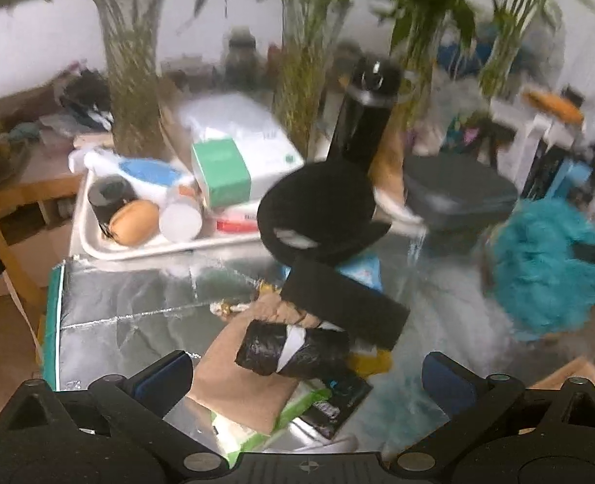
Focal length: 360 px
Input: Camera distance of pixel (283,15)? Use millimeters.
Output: 457 mm
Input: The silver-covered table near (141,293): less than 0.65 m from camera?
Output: Yes
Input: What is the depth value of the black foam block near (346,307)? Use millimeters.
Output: 311 mm
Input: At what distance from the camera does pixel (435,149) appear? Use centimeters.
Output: 71.9 cm
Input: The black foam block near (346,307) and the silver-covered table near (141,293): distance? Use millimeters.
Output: 242 mm
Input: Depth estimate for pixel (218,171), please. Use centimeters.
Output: 43.6 cm
